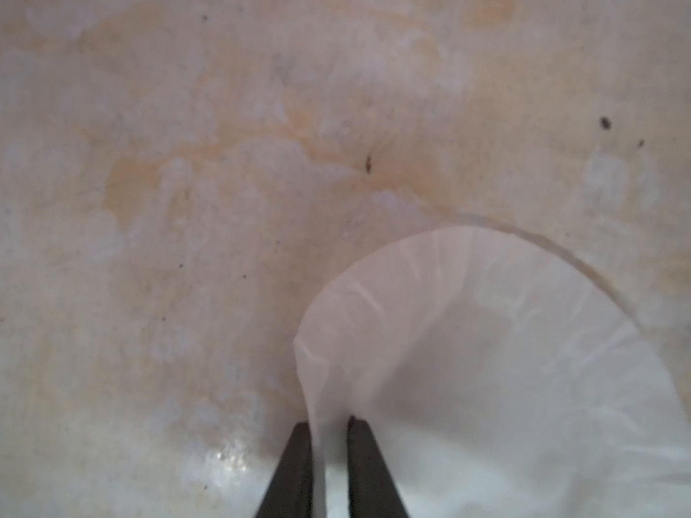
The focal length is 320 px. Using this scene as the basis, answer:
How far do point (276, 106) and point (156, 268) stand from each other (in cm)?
5.6

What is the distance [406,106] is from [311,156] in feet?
0.097

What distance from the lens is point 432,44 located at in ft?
0.296

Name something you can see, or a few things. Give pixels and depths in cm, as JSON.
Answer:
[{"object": "table", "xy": [113, 171], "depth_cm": 8.9}, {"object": "loose sheet", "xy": [510, 396], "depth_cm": 9.4}]

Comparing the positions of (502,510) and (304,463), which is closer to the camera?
(304,463)

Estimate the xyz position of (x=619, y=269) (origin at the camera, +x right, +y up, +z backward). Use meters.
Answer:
(0.078, -0.003, -0.097)

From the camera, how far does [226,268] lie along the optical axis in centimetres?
9.2

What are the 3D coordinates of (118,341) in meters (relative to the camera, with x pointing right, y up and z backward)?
(-0.068, -0.023, -0.093)

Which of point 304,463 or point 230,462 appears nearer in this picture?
point 304,463

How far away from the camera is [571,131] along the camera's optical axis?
93 mm

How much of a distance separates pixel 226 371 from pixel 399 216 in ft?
0.218

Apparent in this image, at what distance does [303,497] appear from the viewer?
2.75 inches

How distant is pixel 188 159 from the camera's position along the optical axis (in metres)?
0.090

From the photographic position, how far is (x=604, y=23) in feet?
0.300

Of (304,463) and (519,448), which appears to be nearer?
(304,463)

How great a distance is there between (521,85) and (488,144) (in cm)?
1.7

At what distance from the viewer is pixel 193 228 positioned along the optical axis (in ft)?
0.299

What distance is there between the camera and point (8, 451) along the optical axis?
0.095 m
